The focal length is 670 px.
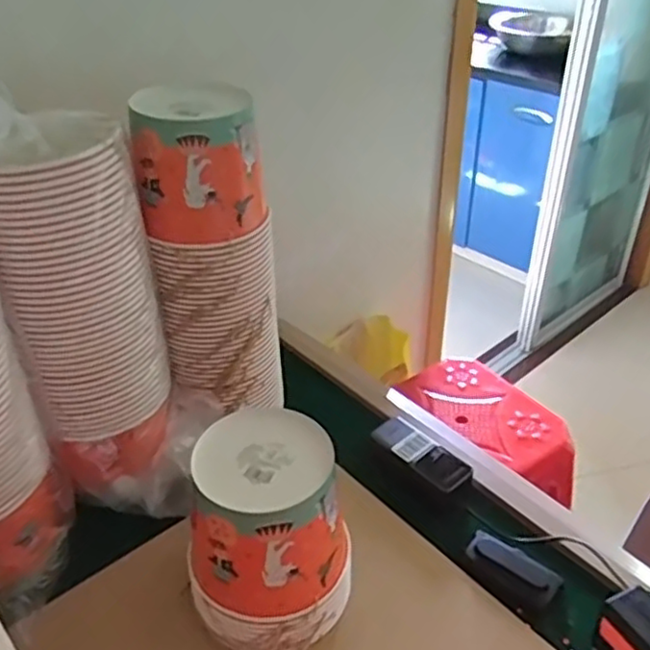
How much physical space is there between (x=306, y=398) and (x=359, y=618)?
328 mm

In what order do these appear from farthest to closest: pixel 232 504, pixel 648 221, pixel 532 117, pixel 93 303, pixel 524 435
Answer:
1. pixel 648 221
2. pixel 532 117
3. pixel 524 435
4. pixel 93 303
5. pixel 232 504

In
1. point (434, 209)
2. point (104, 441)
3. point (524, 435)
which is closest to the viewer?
point (104, 441)

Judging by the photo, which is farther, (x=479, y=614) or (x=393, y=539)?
(x=393, y=539)

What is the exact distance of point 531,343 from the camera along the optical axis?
2.281 meters

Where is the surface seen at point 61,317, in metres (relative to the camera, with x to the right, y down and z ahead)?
(-0.256, -0.007, 0.651)

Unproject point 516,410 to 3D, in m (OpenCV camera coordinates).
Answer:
(0.338, 0.150, 1.181)

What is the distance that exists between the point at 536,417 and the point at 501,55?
1.808 meters

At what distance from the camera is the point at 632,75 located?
81.78 inches

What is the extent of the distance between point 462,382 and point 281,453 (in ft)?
2.326

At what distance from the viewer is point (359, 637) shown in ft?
2.250

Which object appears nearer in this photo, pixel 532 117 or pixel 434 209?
pixel 434 209

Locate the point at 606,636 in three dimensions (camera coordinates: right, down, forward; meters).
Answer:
(0.271, 0.300, 0.646)

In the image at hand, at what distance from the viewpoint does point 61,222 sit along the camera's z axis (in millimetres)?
603

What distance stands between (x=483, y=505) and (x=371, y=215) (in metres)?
0.877

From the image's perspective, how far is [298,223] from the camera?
1546 millimetres

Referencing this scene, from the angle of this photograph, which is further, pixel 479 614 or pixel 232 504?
pixel 479 614

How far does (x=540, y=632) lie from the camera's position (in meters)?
0.693

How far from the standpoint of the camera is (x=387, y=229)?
1.545 m

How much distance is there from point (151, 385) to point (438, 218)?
3.174ft

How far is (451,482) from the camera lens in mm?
800

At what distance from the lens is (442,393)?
1.233 metres

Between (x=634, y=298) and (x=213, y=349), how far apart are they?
7.389ft
